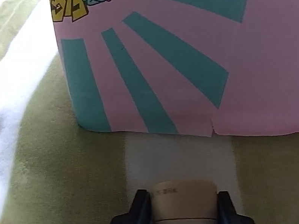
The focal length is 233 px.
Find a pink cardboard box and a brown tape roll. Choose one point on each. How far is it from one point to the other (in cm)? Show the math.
Pink cardboard box: at (220, 58), depth ≈ 10.3 cm
Brown tape roll: at (184, 211), depth ≈ 9.6 cm
Difference across the image ≈ 7.1 cm
Depth difference = 10.3 - 9.6 = 0.7 cm
Total distance = √(difference across the image² + depth difference²) = √(7.1² + 0.7²) = 7.1 cm
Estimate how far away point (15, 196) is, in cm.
10.4
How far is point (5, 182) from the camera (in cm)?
10.7
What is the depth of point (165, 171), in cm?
13.0
